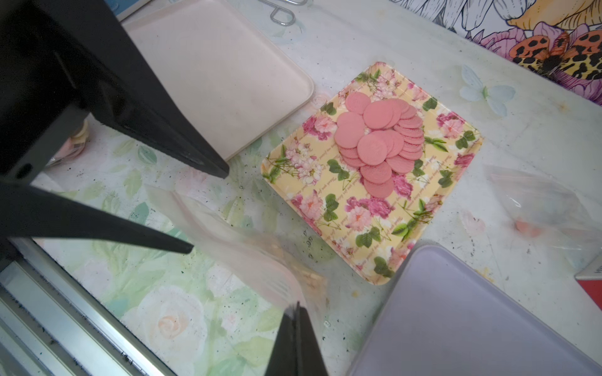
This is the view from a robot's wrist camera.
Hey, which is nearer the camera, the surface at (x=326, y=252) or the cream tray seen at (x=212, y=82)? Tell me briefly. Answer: The closer one is the surface at (x=326, y=252).
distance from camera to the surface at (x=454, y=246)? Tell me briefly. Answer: Somewhere near 11.2 in.
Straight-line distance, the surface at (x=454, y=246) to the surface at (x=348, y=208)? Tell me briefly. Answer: approx 5.9 in
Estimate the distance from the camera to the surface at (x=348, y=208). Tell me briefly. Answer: Roughly 11.3 in.
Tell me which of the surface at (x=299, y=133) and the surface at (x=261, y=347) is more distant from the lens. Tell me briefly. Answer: Looks like the surface at (x=299, y=133).
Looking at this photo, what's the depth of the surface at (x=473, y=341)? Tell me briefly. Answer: Roughly 9.6 in from the viewpoint.
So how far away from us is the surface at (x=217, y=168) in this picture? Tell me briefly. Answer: Roughly 4.5 in from the viewpoint.
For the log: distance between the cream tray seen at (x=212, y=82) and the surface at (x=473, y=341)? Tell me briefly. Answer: That's roughly 19.1 in.
